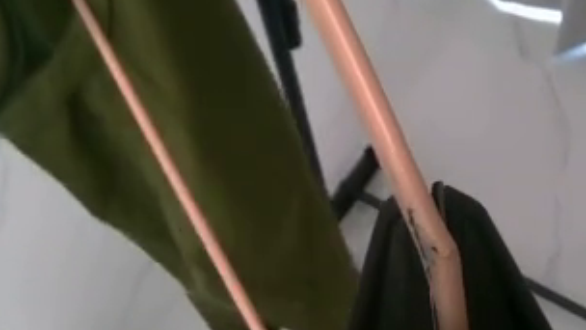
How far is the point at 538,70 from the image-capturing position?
129.8 cm

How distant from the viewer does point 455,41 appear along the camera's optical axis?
1376mm

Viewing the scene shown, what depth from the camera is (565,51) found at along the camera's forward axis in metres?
1.307

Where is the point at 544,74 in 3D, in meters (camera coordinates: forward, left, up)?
(1.292, -0.535, 0.194)

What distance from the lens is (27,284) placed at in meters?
1.219

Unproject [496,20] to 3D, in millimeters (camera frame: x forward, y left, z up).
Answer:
(1392, -459, 326)

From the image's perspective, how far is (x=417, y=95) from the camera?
4.311ft

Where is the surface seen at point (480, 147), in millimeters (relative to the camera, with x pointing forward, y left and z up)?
(1220, -376, 35)

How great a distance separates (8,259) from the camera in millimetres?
1256

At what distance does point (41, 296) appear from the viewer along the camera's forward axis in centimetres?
120.2

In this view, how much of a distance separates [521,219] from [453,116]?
0.267 metres

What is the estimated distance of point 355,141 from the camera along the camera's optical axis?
127.4 centimetres

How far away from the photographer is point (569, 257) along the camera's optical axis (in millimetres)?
1063
